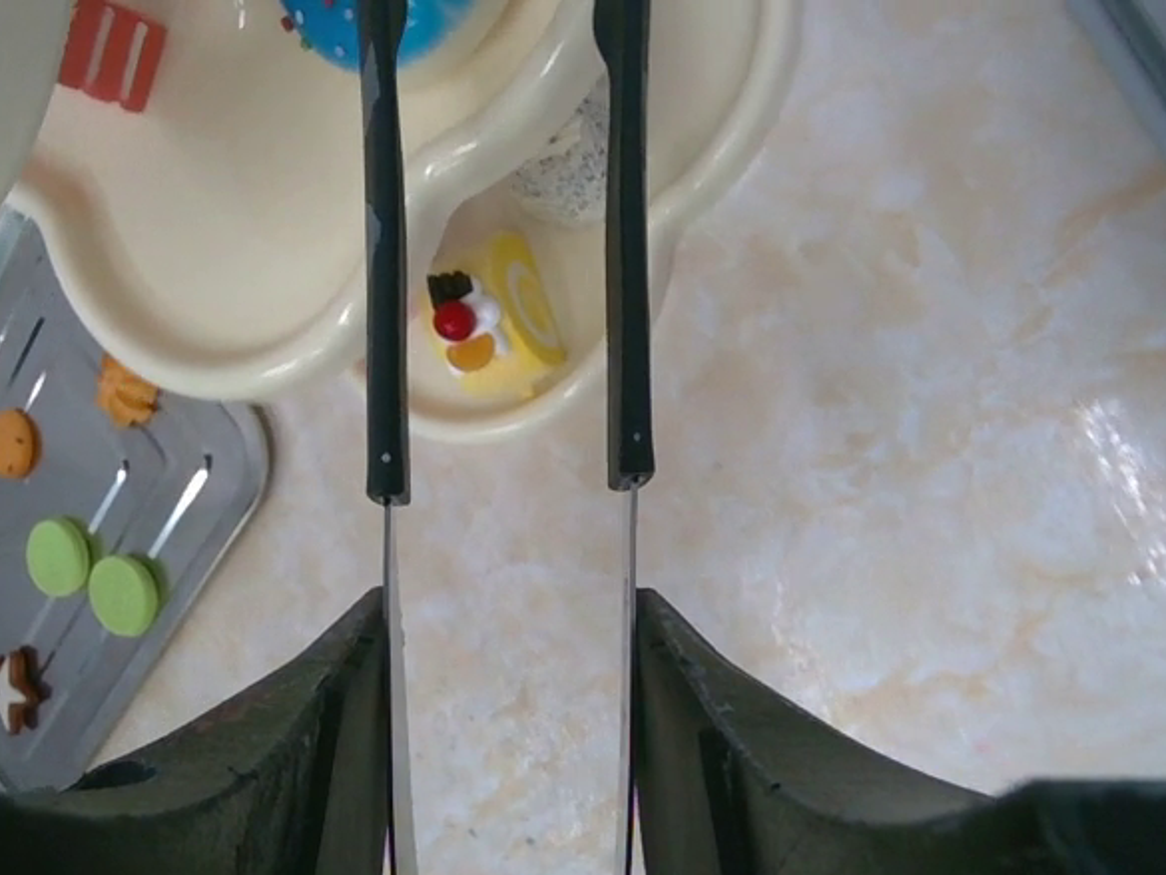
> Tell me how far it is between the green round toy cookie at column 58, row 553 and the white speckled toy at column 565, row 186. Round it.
About 14 inches.
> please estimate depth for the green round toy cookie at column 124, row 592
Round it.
About 18 inches.
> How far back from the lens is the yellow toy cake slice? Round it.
About 12 inches.
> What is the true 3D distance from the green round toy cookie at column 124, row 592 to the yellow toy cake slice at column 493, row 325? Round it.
About 11 inches.
